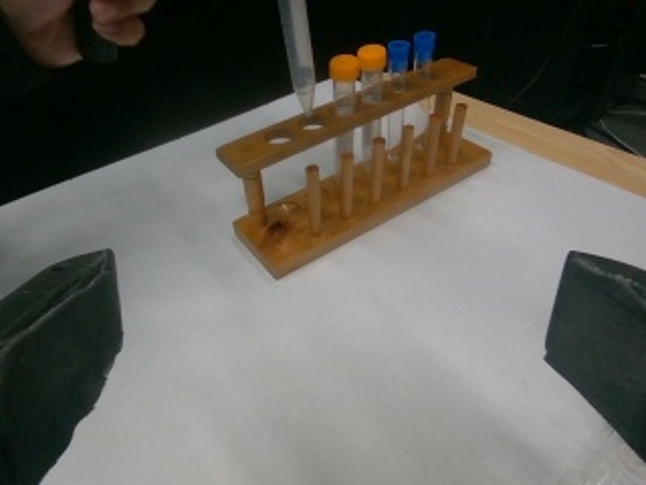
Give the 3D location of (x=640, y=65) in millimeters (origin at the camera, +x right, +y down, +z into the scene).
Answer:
(1130, -631, 1651)

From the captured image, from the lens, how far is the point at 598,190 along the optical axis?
392 mm

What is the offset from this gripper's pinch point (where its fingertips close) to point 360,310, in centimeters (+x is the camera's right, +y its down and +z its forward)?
(2.5, 4.0, 19.3)

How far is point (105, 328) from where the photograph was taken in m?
0.080

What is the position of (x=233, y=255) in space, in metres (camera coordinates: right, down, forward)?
(-0.073, 0.011, 0.351)

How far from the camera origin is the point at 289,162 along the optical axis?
449 mm

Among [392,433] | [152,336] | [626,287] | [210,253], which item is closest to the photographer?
[626,287]

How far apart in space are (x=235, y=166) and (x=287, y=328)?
0.115 metres

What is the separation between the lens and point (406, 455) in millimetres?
233

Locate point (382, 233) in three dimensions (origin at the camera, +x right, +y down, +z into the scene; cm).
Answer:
(4.8, -0.7, 36.3)

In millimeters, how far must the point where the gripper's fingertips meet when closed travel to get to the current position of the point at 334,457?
161

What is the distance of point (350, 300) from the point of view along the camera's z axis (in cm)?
31.3

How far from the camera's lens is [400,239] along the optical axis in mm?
357

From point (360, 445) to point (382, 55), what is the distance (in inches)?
10.19

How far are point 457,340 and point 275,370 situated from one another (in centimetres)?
11.6

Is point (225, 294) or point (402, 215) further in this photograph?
point (402, 215)

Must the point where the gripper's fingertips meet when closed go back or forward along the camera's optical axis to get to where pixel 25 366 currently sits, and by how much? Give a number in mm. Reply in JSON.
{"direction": "back", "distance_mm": 55}

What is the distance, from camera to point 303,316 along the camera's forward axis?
303 millimetres

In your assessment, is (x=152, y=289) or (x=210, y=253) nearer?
(x=152, y=289)

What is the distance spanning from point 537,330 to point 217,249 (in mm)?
238

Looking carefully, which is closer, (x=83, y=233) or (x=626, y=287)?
(x=626, y=287)

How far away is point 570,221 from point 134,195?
0.387 m

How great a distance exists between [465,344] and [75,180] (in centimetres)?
40.6

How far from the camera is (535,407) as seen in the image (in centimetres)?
25.1

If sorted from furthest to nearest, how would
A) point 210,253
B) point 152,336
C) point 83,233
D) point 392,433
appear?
point 83,233 > point 210,253 > point 152,336 > point 392,433

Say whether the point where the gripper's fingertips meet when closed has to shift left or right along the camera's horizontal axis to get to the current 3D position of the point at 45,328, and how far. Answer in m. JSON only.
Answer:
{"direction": "left", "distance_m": 0.041}

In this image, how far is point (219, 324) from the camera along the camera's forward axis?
0.984 ft
